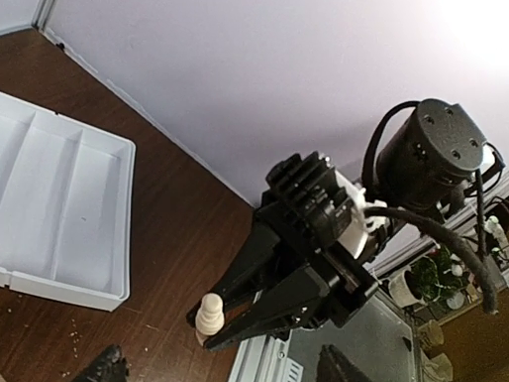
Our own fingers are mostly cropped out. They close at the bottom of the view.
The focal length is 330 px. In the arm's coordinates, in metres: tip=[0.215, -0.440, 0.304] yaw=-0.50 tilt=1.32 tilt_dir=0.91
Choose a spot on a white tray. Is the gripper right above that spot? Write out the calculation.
White tray: pixel (22, 194)
Spot straight below the gripper: below the image
Gap right in the image: about -0.132 m
Gap up in the image: about 0.247 m
Image right, in the arm's axes = (cos(yaw), sin(yaw)) = (cos(-0.50), sin(-0.50)) = (0.878, -0.479)
Image up, in the arm's axes = (-sin(yaw), cos(yaw)) = (0.479, 0.878)
Move = gap right * image right + gap up * image up = -0.132 * (0.878, -0.479) + 0.247 * (0.479, 0.878) = (0.002, 0.280) m
New position = tip + move = (0.215, -0.440) + (0.002, 0.280) = (0.217, -0.160) m
Length of the move = sqrt(0.002^2 + 0.280^2) = 0.280 m
Lined up (within 0.02 m)? 0.280 >= 0.02, so no
